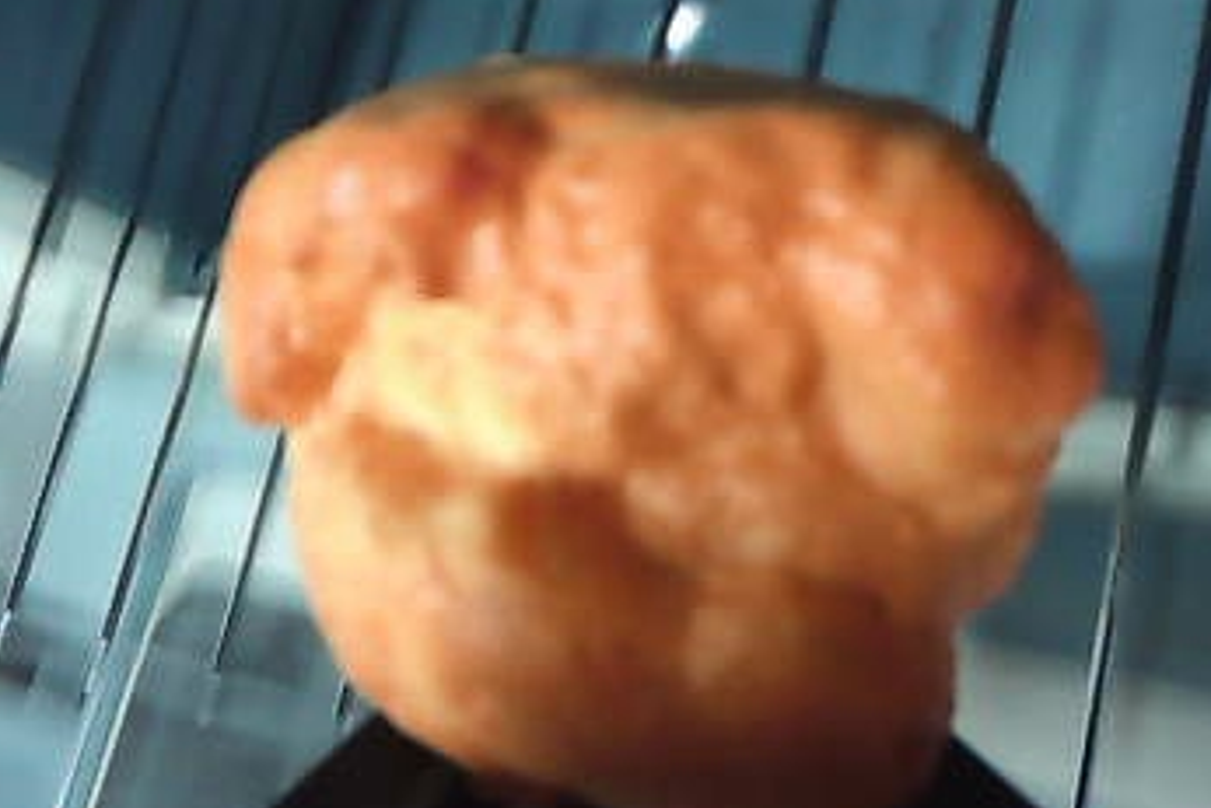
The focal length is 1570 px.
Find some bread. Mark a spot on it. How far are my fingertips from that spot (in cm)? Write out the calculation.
Where the fingertips would meet: at (652, 674), depth ≈ 12.3 cm
Bread: at (677, 379), depth ≈ 8.0 cm
Ahead = object depth - fingertip depth = 8.0 - 12.3 = -4.3 cm
Right of the fingertips ≈ 0.1 cm
Down from the fingertips ≈ -2.5 cm
Total distance = sqrt(ahead^2 + right^2 + down^2) = sqrt((-4.3)^2 + 0.1^2 + (-2.5)^2) = 5.0 cm
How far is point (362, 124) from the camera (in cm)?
9.1
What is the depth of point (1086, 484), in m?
0.233
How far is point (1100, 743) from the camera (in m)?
0.223
